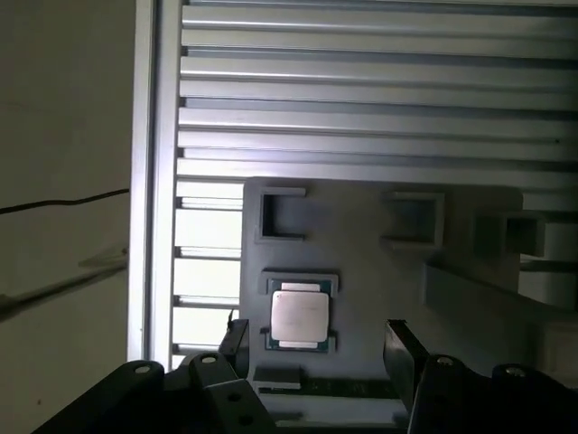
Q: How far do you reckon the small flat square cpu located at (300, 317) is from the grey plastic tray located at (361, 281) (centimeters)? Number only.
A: 5.6
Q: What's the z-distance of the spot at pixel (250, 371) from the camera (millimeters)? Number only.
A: 277
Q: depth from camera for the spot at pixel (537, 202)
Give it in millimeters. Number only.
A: 280
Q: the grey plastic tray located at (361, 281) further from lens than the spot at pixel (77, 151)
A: No.
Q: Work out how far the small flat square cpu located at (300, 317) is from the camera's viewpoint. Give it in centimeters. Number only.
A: 26.5
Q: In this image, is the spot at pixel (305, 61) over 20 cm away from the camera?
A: Yes.
